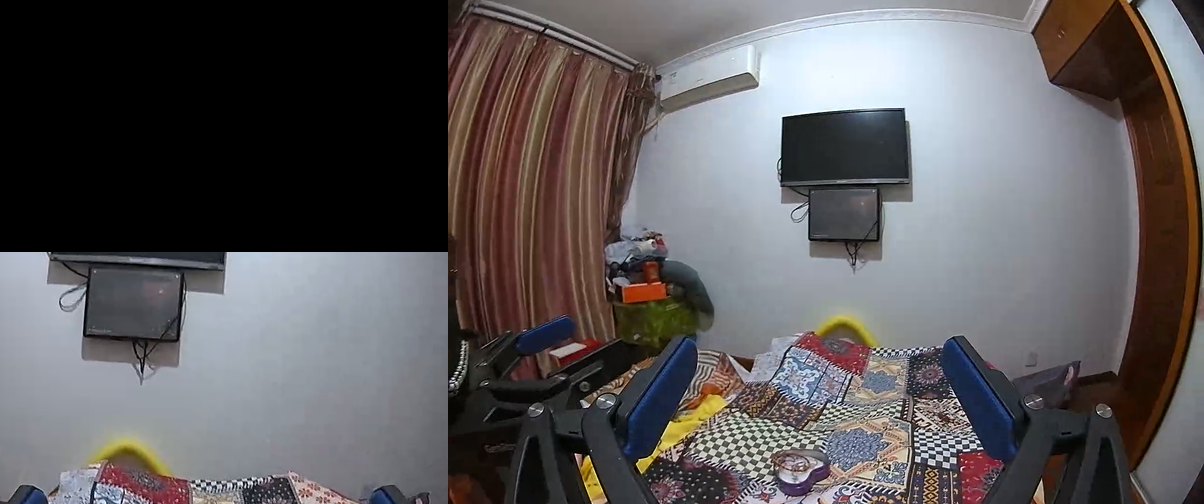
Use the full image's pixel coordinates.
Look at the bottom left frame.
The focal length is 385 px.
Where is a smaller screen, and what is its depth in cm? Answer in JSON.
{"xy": [133, 302], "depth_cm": 149.0}
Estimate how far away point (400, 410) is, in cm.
181.2
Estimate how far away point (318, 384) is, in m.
1.72
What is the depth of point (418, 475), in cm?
188.7
